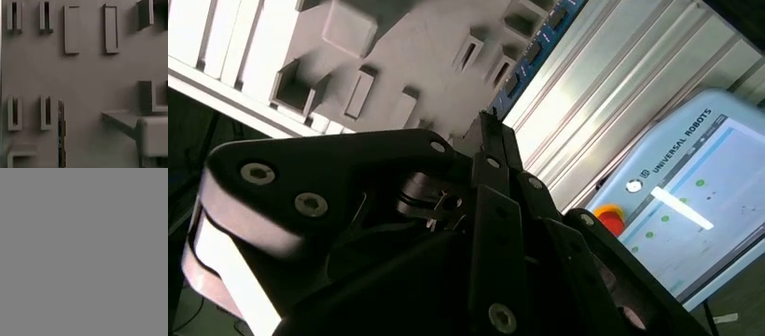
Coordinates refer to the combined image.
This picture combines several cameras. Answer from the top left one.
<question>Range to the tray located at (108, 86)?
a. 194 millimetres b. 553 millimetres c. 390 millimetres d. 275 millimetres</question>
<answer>c</answer>
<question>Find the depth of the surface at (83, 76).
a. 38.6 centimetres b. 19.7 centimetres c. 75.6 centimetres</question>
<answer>a</answer>
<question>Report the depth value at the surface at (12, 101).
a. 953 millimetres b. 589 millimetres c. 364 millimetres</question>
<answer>c</answer>
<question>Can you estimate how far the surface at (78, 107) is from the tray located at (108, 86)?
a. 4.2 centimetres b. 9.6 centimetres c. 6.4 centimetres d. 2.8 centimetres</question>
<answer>a</answer>
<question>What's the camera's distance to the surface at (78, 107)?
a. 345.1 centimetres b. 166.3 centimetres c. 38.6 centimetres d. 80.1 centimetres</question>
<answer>c</answer>
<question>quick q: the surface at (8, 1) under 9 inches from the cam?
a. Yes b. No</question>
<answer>b</answer>
